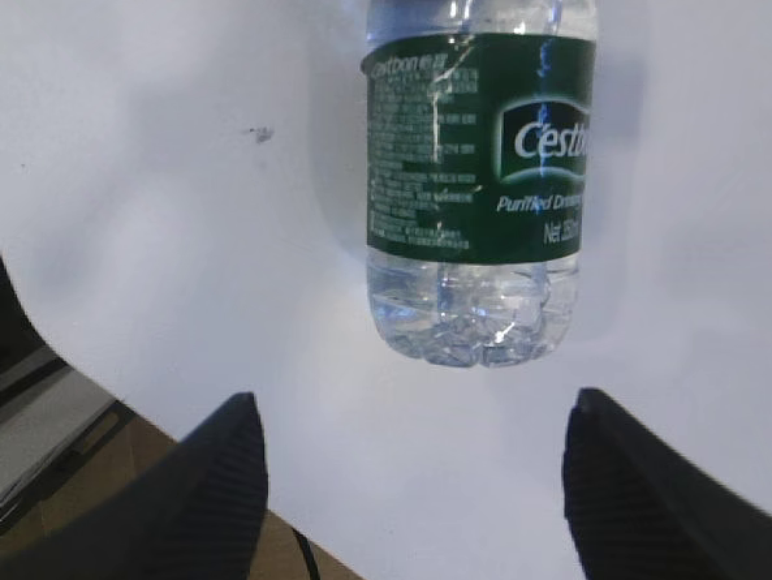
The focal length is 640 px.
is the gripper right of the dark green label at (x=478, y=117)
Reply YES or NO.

NO

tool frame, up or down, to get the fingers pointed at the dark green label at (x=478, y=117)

up

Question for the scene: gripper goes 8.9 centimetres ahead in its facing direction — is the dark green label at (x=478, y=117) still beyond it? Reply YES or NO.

NO

